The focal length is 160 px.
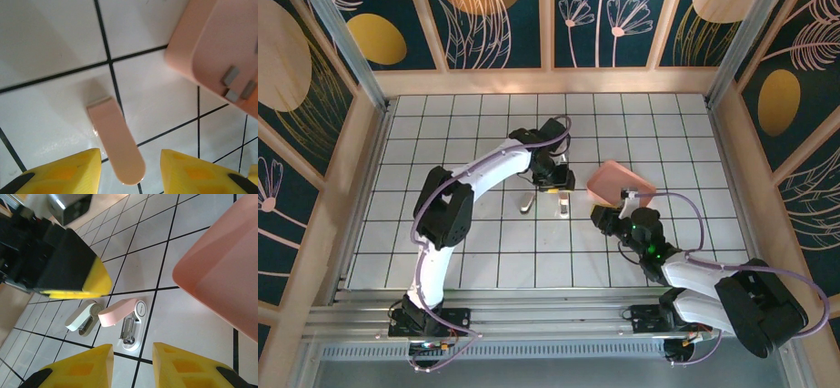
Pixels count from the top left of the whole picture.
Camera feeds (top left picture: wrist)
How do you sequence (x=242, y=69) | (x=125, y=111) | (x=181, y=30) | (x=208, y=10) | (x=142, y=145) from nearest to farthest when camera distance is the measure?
1. (x=208, y=10)
2. (x=181, y=30)
3. (x=125, y=111)
4. (x=142, y=145)
5. (x=242, y=69)

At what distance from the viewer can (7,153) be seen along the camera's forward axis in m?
0.131

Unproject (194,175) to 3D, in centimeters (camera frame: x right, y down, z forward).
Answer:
(2.9, 3.4, 7.0)

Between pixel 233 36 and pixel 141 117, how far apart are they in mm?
145

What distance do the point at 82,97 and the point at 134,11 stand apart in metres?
0.086

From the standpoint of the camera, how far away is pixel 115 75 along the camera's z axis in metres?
0.146

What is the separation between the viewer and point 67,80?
0.432 feet

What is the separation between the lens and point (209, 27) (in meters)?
0.167

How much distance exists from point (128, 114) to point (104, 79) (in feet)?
0.150

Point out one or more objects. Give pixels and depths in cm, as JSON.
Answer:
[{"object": "staples", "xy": [231, 75], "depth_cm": 19.9}, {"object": "tray", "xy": [189, 48], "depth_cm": 12.0}]

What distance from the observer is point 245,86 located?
0.225 metres

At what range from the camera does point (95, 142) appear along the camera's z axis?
0.528 feet

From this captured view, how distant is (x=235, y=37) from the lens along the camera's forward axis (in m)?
0.187

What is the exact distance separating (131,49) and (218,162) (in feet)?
0.798

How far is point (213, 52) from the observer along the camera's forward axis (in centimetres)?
18.1

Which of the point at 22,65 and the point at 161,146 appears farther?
the point at 161,146

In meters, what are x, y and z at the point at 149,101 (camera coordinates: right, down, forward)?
(0.023, 0.004, 0.170)

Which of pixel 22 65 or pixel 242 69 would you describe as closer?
pixel 22 65
